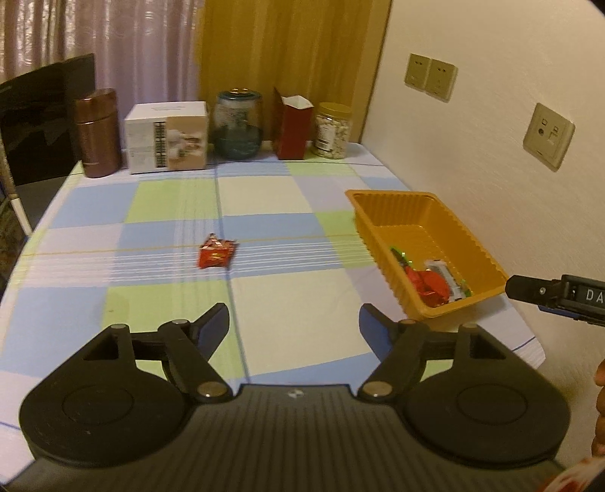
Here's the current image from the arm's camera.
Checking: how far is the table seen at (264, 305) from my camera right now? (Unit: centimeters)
36.4 centimeters
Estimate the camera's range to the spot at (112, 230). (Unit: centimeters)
42.1 centimeters
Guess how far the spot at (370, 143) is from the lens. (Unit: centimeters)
83.7 centimeters
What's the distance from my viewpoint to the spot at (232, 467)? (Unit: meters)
0.037 meters
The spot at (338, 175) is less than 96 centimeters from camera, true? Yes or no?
yes
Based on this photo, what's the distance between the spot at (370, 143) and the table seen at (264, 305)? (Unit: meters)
0.673 meters
